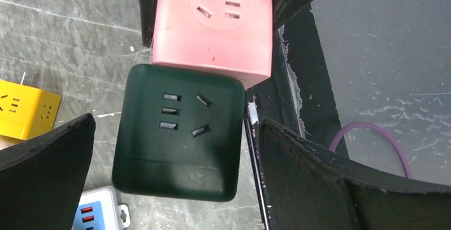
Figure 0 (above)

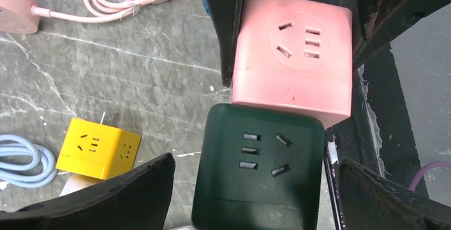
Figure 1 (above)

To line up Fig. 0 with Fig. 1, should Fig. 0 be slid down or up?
Down.

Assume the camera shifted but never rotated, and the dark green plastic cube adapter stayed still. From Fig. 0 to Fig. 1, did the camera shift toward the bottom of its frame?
No.

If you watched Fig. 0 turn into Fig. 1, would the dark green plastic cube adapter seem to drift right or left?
Right.

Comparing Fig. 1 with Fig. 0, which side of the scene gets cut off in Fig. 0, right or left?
Left.

